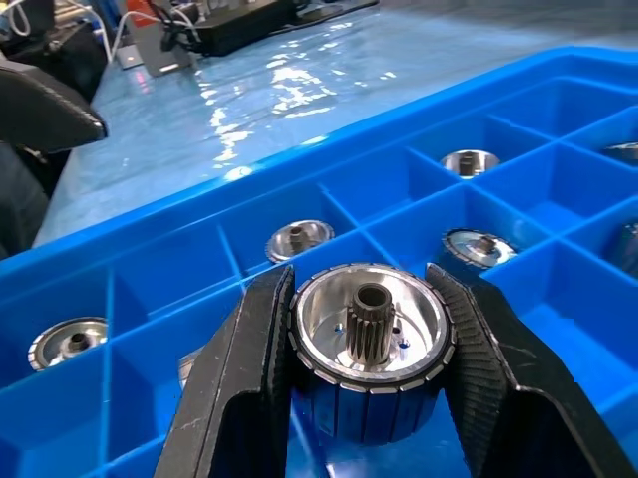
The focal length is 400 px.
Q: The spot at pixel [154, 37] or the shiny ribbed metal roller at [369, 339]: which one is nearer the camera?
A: The shiny ribbed metal roller at [369, 339].
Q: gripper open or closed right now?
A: Closed around a metal part
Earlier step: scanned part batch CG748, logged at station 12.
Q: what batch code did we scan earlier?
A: CG748
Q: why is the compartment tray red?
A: It isn't red, it's blue
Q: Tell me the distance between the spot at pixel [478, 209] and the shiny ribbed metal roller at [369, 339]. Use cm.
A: 12.6 cm.
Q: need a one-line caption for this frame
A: A black two-finger gripper holds a round metal part above a blue divided tray.
